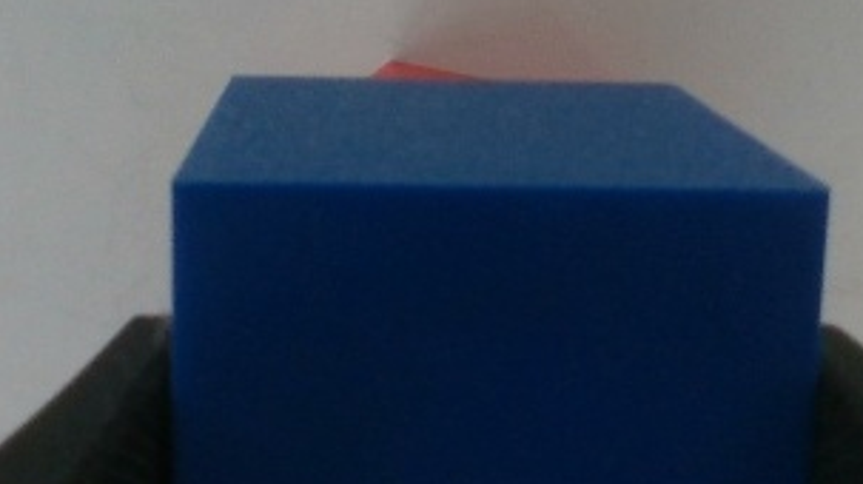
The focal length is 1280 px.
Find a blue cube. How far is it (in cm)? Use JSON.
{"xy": [497, 357], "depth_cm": 10.3}
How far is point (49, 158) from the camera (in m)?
0.25
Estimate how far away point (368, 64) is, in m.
0.25
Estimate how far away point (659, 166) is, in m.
0.11
